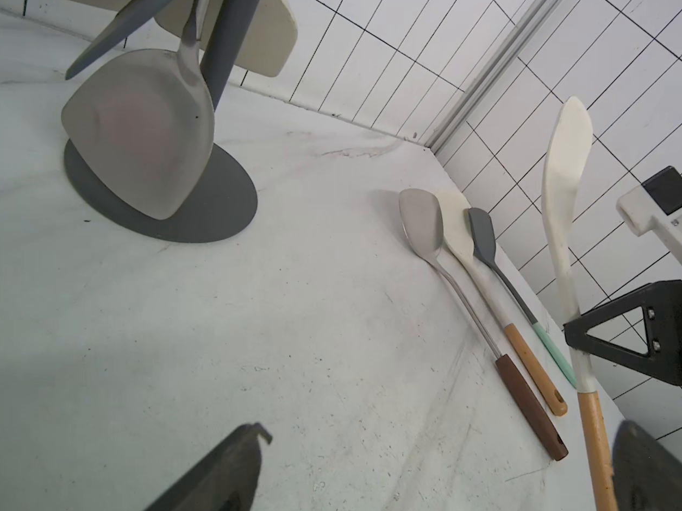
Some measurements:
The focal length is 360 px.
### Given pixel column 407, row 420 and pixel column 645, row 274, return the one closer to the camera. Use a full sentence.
Of pixel column 407, row 420 and pixel column 645, row 274, the one in front from the camera's view is pixel column 407, row 420.

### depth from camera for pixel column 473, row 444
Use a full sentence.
The distance between the camera and pixel column 473, row 444 comes out to 0.344 m.

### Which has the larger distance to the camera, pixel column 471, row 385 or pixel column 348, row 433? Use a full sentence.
Between pixel column 471, row 385 and pixel column 348, row 433, the object deeper in the scene is pixel column 471, row 385.

